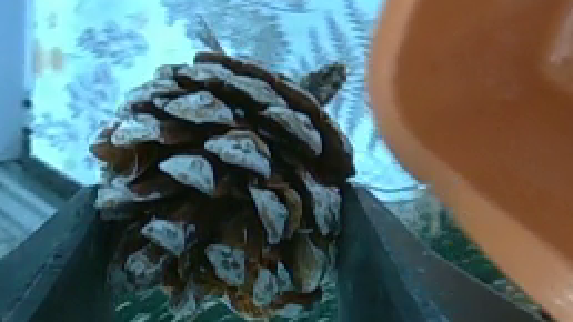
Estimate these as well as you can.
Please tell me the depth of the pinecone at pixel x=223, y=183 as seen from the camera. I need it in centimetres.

13.2

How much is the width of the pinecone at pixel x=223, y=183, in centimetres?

3.8

